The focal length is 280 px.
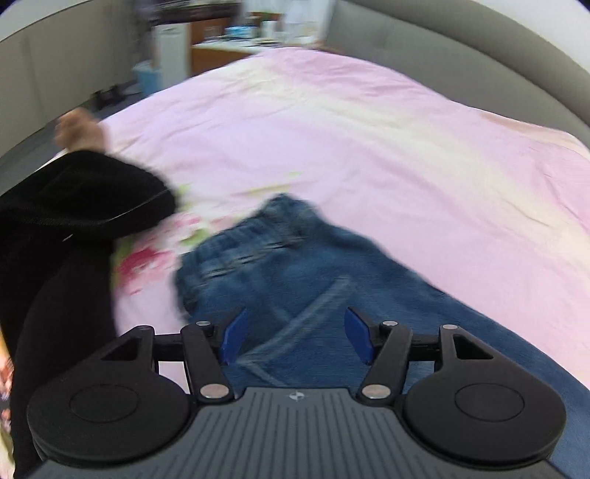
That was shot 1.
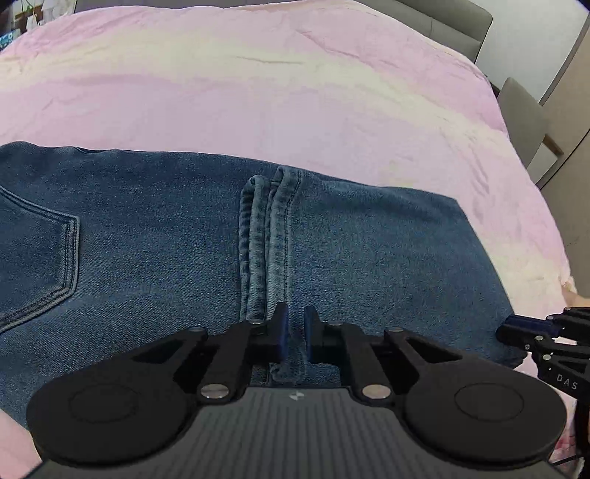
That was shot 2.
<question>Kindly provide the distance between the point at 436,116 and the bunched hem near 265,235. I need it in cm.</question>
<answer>58.1 cm</answer>
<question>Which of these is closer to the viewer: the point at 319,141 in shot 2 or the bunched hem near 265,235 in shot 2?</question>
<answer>The bunched hem near 265,235 in shot 2</answer>
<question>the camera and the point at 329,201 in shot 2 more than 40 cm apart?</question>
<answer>No</answer>
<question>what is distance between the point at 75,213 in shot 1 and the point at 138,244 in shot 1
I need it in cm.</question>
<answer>9.1 cm</answer>
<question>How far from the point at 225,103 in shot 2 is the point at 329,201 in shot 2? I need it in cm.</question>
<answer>23.0 cm</answer>
